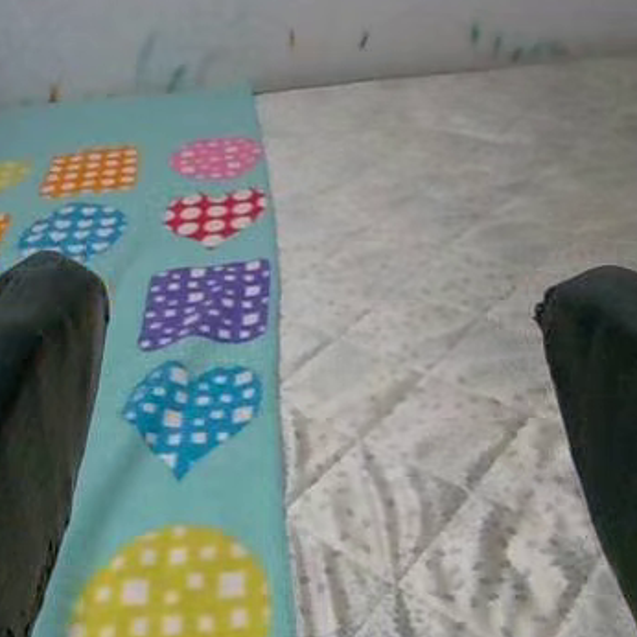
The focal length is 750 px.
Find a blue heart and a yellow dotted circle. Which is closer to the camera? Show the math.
Blue heart: at (183, 416), depth ≈ 64.4 cm
Yellow dotted circle: at (166, 634), depth ≈ 48.0 cm
Compare the depths: 48.0 < 64.4
Answer: yellow dotted circle
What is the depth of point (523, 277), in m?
0.773
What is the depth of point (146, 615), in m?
0.492
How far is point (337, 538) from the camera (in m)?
0.535
